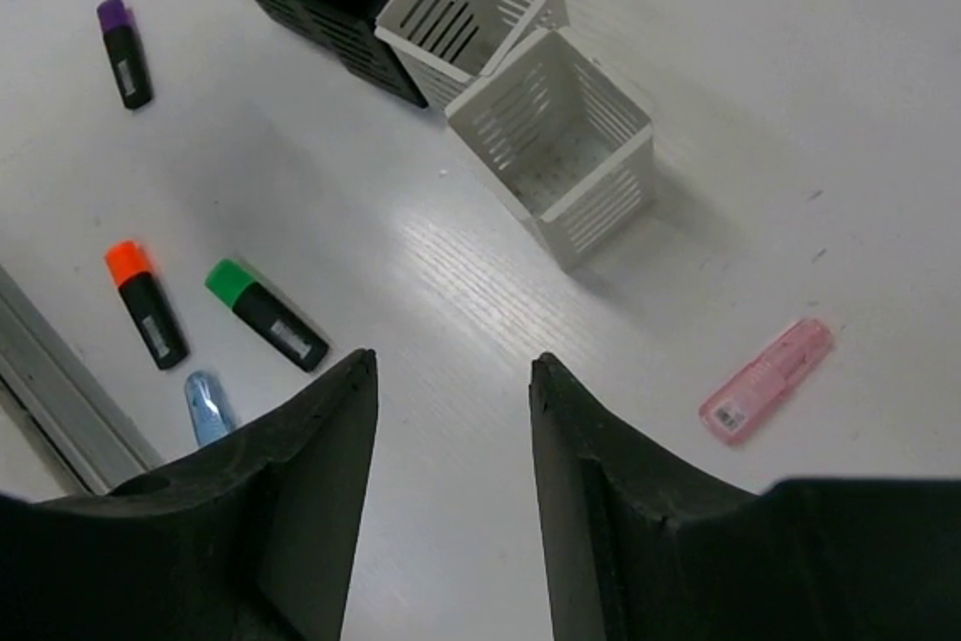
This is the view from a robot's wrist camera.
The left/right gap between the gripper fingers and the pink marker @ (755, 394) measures 15.6 cm to the right.
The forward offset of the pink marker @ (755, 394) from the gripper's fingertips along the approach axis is 10.5 cm.
